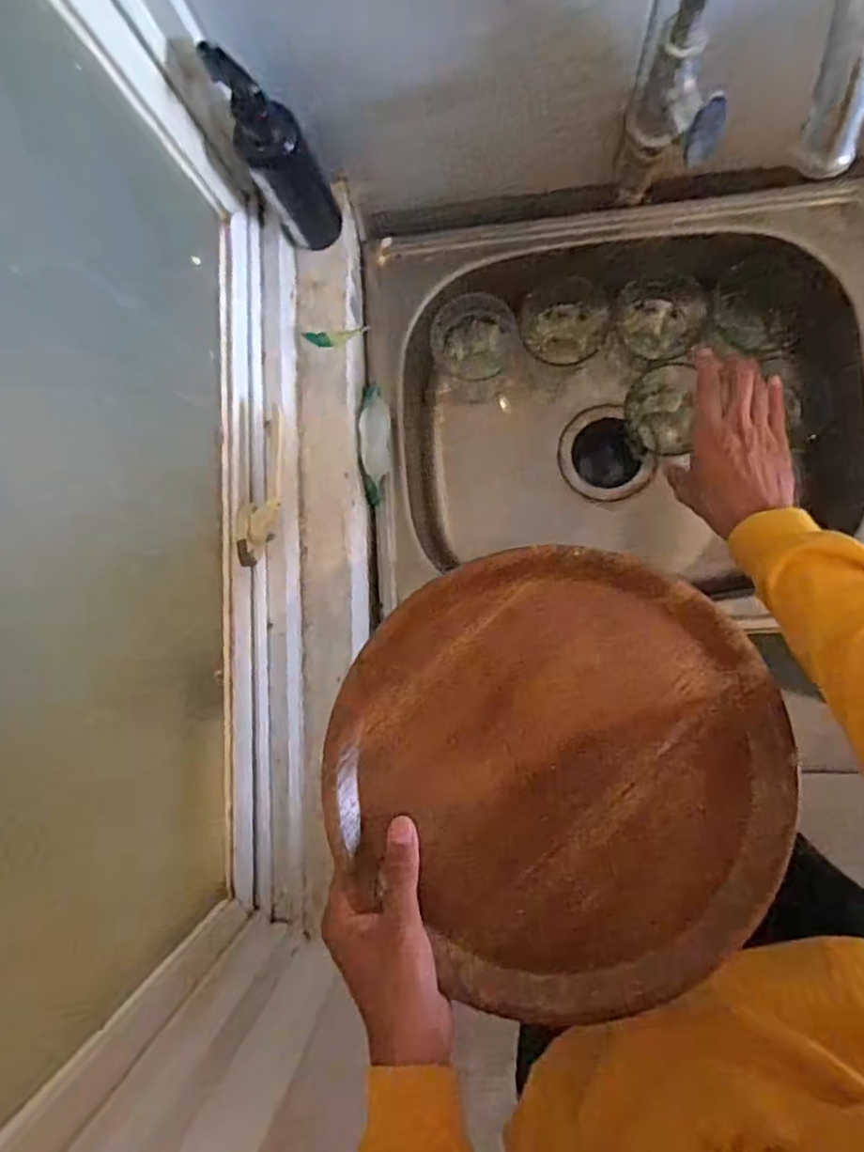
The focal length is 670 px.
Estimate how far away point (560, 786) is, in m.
0.420
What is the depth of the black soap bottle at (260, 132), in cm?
51.4
